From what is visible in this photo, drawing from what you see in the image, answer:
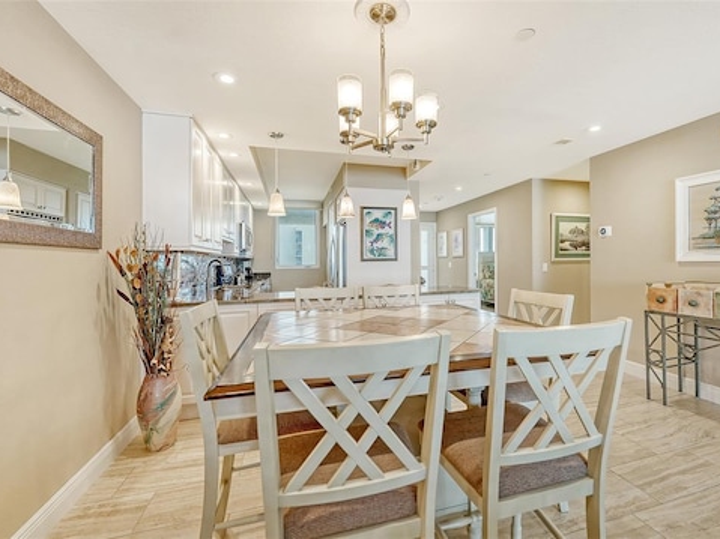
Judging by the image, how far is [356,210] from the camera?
4.48 meters

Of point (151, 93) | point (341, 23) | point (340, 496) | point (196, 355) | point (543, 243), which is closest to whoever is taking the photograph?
point (340, 496)

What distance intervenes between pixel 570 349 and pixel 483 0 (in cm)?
154

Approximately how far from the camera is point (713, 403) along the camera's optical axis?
2536 mm

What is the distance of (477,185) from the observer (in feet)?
17.2

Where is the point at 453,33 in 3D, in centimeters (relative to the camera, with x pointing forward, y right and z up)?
(174, 49, 121)

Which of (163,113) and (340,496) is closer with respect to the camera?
(340,496)

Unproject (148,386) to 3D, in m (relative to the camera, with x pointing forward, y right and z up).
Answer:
(2.32, -1.28, -0.72)

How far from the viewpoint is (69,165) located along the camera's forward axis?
1.93m

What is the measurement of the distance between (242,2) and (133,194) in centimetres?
166

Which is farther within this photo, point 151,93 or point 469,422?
point 151,93

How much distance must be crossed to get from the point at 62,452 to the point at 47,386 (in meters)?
0.36

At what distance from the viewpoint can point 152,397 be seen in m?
2.32

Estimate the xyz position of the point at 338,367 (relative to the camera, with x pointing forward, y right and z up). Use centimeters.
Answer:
(86, -4, -24)

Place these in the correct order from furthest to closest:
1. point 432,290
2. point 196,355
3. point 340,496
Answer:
point 432,290, point 196,355, point 340,496

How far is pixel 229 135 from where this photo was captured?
3.35 meters

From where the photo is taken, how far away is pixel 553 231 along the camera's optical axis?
4.86m

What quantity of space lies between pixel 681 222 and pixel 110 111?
174 inches

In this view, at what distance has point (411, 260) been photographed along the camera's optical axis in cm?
459

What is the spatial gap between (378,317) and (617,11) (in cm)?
195

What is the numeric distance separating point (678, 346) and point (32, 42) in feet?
14.8

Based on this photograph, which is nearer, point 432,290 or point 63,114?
point 63,114

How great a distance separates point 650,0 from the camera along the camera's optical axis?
55.8 inches
